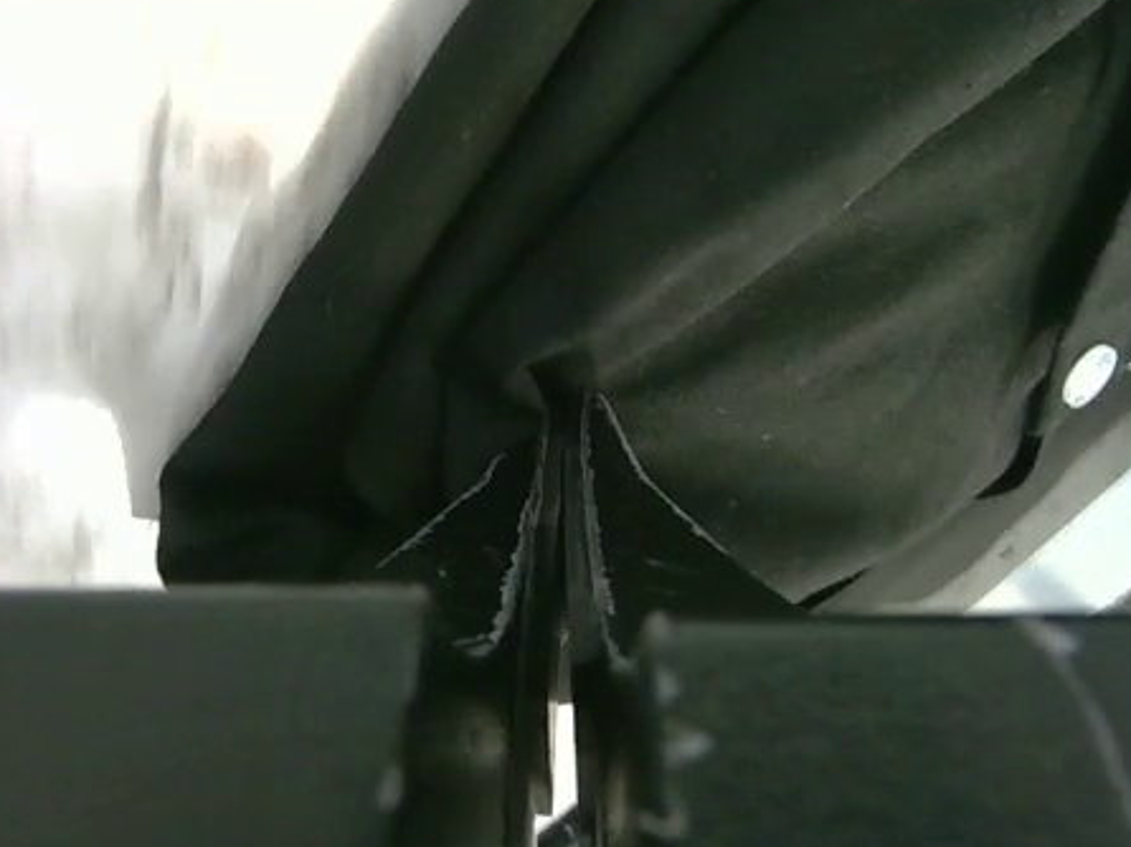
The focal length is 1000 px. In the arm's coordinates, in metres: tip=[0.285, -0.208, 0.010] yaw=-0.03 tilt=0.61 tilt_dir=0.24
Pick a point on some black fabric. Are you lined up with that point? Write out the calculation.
Black fabric: at (909, 57)
Going straight down, the gripper lands at: (557, 410)
Error right in the image ~ 0.035 m
Error up in the image ~ 0.057 m
Image right, in the arm's axes = (cos(yaw), sin(yaw)) = (cos(-0.03), sin(-0.03)) = (1.000, -0.030)
Image up, in the arm's axes = (-sin(yaw), cos(yaw)) = (0.030, 1.000)
Move = error right * image right + error up * image up = 0.035 * (1.000, -0.030) + 0.057 * (0.030, 1.000) = (0.037, 0.056) m
New position = tip + move = (0.285, -0.208) + (0.037, 0.056) = (0.322, -0.152) m
Distance to move = sqrt(0.037**2 + 0.056**2) = 0.067 m
Lined up (within 0.02 m)? 0.067 >= 0.02, so no
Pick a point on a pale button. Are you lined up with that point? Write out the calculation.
Pale button: at (1096, 368)
Going straight down, the gripper lands at: (557, 410)
Error right in the image ~ 0.182 m
Error up in the image ~ -0.095 m (measured in the arm's xy plane; from this camera angle, the point appears above the landing spot)
Image right, in the arm's axes = (cos(yaw), sin(yaw)) = (cos(-0.03), sin(-0.03)) = (1.000, -0.030)
Image up, in the arm's axes = (-sin(yaw), cos(yaw)) = (0.030, 1.000)
Move = error right * image right + error up * image up = 0.182 * (1.000, -0.030) + (-0.095) * (0.030, 1.000) = (0.179, -0.100) m
New position = tip + move = (0.285, -0.208) + (0.179, -0.100) = (0.464, -0.308) m
Distance to move = sqrt(0.179**2 + (-0.100)**2) = 0.205 m
Lined up (within 0.02 m)? 0.205 >= 0.02, so no
